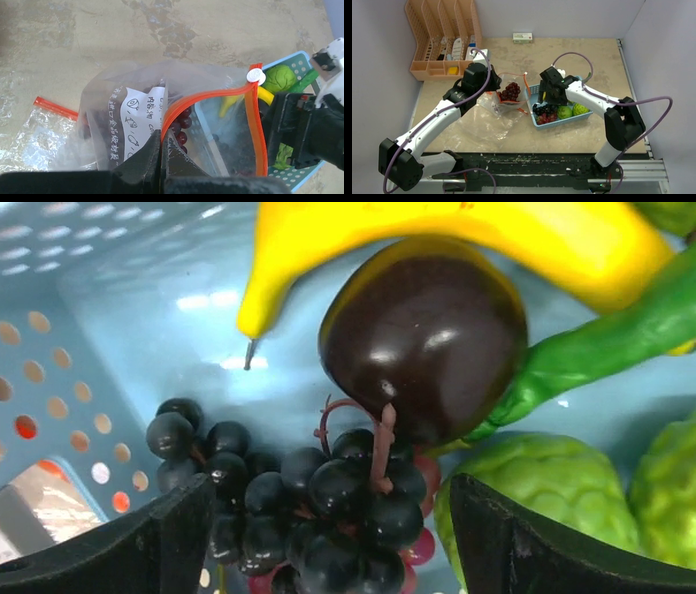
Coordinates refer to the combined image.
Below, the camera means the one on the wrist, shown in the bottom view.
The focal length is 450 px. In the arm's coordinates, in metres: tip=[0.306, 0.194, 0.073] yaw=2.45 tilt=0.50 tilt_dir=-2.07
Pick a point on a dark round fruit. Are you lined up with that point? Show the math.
Dark round fruit: at (424, 333)
Where the gripper would land: (331, 484)
Gap right in the image ~ 0.027 m
Gap up in the image ~ 0.051 m
Image right, in the arm's axes = (cos(yaw), sin(yaw)) = (cos(2.45), sin(2.45)) = (-0.770, 0.638)
Image up, in the arm's axes = (-sin(yaw), cos(yaw)) = (-0.638, -0.770)
Move = gap right * image right + gap up * image up = 0.027 * (-0.770, 0.638) + 0.051 * (-0.638, -0.770) = (-0.053, -0.022) m
New position = tip + move = (0.306, 0.194) + (-0.053, -0.022) = (0.253, 0.172) m
Distance to move = sqrt((-0.053)**2 + (-0.022)**2) = 0.057 m
Lined up (within 0.02 m)? 0.057 >= 0.02, so no
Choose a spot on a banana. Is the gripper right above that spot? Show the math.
Banana: at (443, 211)
Where the gripper would land: (331, 484)
Gap right in the image ~ 0.031 m
Gap up in the image ~ 0.082 m
Image right, in the arm's axes = (cos(yaw), sin(yaw)) = (cos(2.45), sin(2.45)) = (-0.770, 0.638)
Image up, in the arm's axes = (-sin(yaw), cos(yaw)) = (-0.638, -0.770)
Move = gap right * image right + gap up * image up = 0.031 * (-0.770, 0.638) + 0.082 * (-0.638, -0.770) = (-0.076, -0.043) m
New position = tip + move = (0.306, 0.194) + (-0.076, -0.043) = (0.230, 0.151) m
Distance to move = sqrt((-0.076)**2 + (-0.043)**2) = 0.087 m
Lined up (within 0.02 m)? 0.087 >= 0.02, so no
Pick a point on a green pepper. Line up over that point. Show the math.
Green pepper: at (604, 349)
Where the gripper would land: (331, 484)
Gap right in the image ~ 0.076 m
Gap up in the image ~ 0.046 m
Image right, in the arm's axes = (cos(yaw), sin(yaw)) = (cos(2.45), sin(2.45)) = (-0.770, 0.638)
Image up, in the arm's axes = (-sin(yaw), cos(yaw)) = (-0.638, -0.770)
Move = gap right * image right + gap up * image up = 0.076 * (-0.770, 0.638) + 0.046 * (-0.638, -0.770) = (-0.088, 0.013) m
New position = tip + move = (0.306, 0.194) + (-0.088, 0.013) = (0.218, 0.207) m
Distance to move = sqrt((-0.088)**2 + 0.013**2) = 0.089 m
Lined up before the move (within 0.02 m)? 0.089 >= 0.02, so no
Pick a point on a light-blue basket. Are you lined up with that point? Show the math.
Light-blue basket: at (98, 224)
Where the gripper would land: (331, 484)
Gap right in the image ~ -0.069 m
Gap up in the image ~ 0.079 m
Image right, in the arm's axes = (cos(yaw), sin(yaw)) = (cos(2.45), sin(2.45)) = (-0.770, 0.638)
Image up, in the arm's axes = (-sin(yaw), cos(yaw)) = (-0.638, -0.770)
Move = gap right * image right + gap up * image up = -0.069 * (-0.770, 0.638) + 0.079 * (-0.638, -0.770) = (0.003, -0.105) m
New position = tip + move = (0.306, 0.194) + (0.003, -0.105) = (0.309, 0.089) m
Distance to move = sqrt(0.003**2 + (-0.105)**2) = 0.105 m
Lined up (within 0.02 m)? 0.105 >= 0.02, so no
